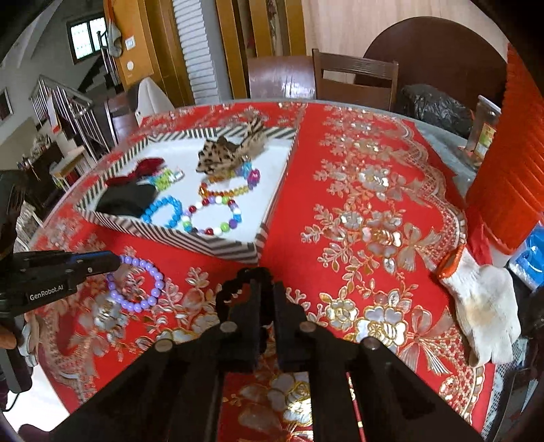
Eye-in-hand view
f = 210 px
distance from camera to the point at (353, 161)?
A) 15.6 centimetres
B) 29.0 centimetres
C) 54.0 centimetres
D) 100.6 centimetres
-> B
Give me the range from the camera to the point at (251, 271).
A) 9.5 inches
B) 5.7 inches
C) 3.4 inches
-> B
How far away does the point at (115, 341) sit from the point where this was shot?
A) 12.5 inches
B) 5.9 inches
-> B
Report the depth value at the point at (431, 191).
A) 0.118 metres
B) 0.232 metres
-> B
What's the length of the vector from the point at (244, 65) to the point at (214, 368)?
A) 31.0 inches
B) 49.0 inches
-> B
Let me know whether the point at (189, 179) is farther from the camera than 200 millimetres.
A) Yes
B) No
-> A
